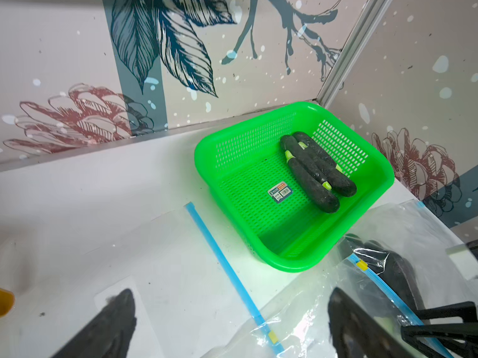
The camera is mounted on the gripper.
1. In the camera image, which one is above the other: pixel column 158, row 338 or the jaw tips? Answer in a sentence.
In the camera image, the jaw tips are above pixel column 158, row 338.
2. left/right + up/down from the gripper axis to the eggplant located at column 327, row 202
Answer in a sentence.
The in-plane displacement from the gripper axis to the eggplant located at column 327, row 202 amounts to 19.9 cm to the right and 15.2 cm down.
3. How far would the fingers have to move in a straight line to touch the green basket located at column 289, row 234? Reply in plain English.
Around 34.4 cm to the green basket located at column 289, row 234.
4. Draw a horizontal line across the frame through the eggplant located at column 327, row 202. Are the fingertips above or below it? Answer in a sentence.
The fingertips appear below the eggplant located at column 327, row 202 in the frame.
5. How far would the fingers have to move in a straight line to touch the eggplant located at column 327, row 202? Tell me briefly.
Around 39.3 cm to the eggplant located at column 327, row 202.
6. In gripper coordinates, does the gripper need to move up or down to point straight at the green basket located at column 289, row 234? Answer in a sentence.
For pointing at the green basket located at column 289, row 234, the required vertical shift in the gripper's own frame is down.
